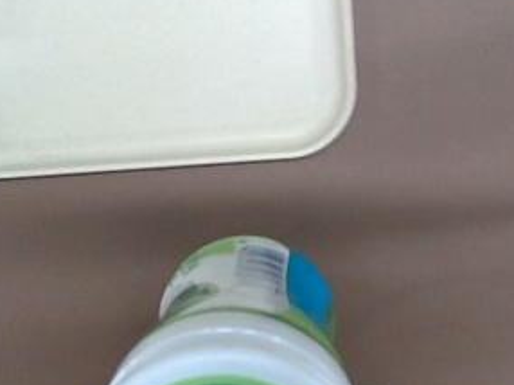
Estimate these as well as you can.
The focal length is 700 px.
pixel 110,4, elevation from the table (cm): 0.0
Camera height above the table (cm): 35.5
